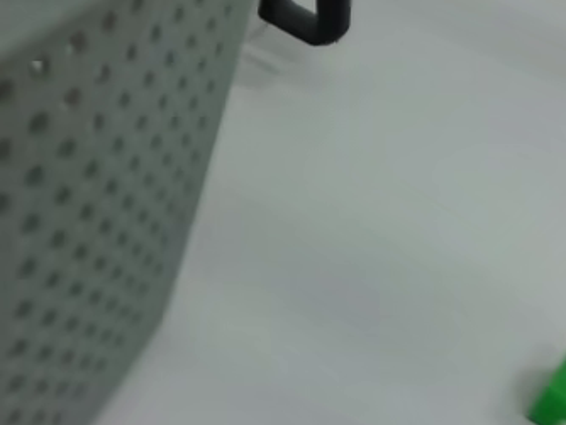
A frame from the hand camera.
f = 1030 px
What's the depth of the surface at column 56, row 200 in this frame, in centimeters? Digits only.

18.1

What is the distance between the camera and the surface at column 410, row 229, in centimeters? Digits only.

39.2

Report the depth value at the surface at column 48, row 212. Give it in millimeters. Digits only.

180

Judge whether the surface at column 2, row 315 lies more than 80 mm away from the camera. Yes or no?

yes

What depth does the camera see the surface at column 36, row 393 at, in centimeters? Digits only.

21.1

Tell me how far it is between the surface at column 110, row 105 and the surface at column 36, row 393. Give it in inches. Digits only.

2.5

